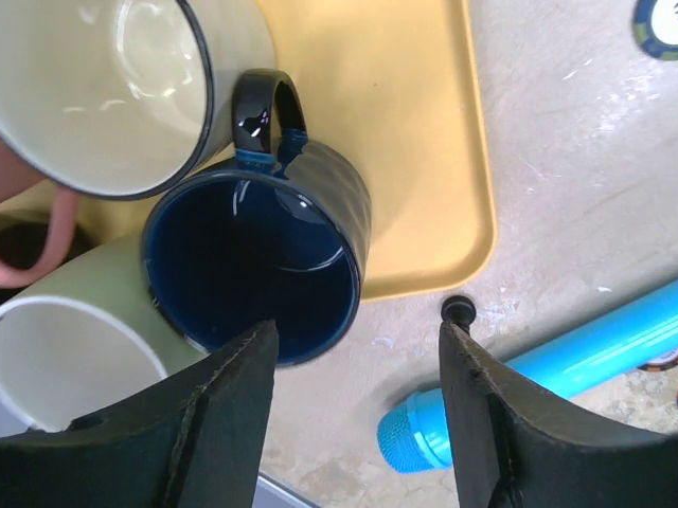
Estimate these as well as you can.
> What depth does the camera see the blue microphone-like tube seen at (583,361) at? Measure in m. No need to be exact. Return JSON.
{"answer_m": 0.24}
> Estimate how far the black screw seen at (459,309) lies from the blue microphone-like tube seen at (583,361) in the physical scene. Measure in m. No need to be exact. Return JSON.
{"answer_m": 0.07}
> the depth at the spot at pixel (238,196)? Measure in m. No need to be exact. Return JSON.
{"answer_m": 0.25}
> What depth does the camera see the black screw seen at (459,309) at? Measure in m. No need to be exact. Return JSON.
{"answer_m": 0.26}
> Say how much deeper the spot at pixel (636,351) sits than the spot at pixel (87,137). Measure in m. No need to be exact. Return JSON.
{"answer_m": 0.04}
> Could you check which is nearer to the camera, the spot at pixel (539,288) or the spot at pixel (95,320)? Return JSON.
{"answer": "spot at pixel (95,320)"}
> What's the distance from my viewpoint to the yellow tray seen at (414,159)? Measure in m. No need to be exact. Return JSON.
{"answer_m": 0.24}
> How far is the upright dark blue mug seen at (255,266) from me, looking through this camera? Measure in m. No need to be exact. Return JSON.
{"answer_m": 0.26}
